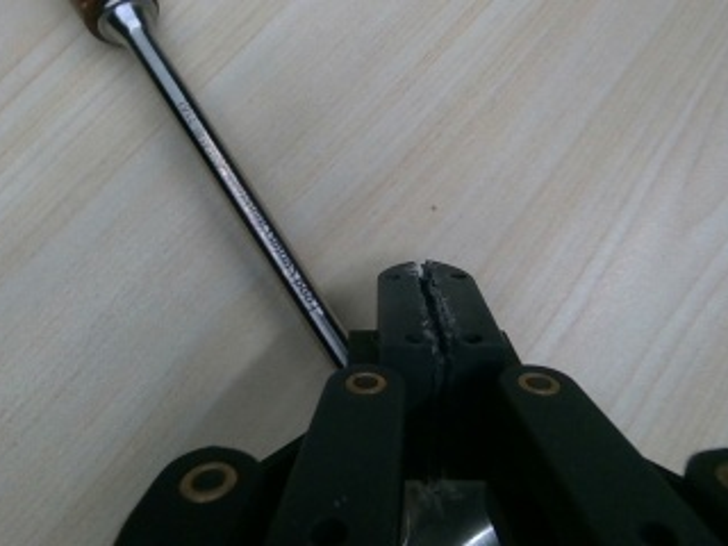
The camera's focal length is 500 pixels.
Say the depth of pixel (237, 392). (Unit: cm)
approximately 11.3 centimeters
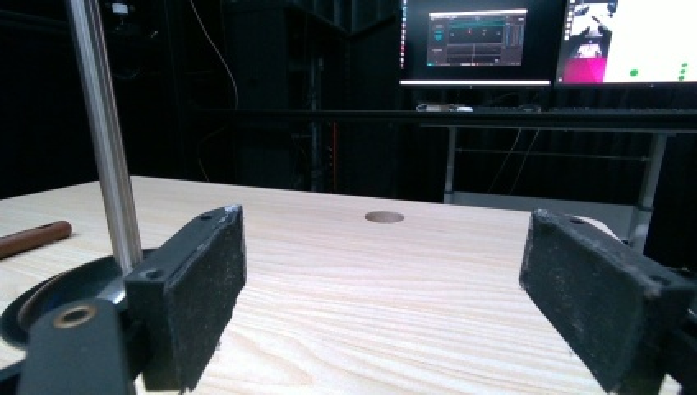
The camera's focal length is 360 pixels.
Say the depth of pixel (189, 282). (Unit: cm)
approximately 6.7 centimeters
